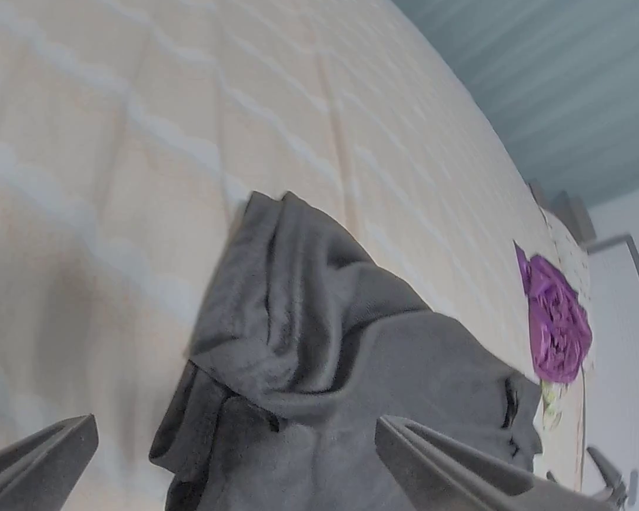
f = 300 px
How much farther the surface at (x=334, y=80) is than the surface at (x=173, y=490) from the camera: 221 mm.
In the depth comparison of the surface at (x=83, y=462) and the surface at (x=98, y=166), the closer one is the surface at (x=83, y=462).
The picture puts the surface at (x=289, y=460) at a depth of 129 mm.
By my estimate, the surface at (x=32, y=189) is 92 mm from the camera.
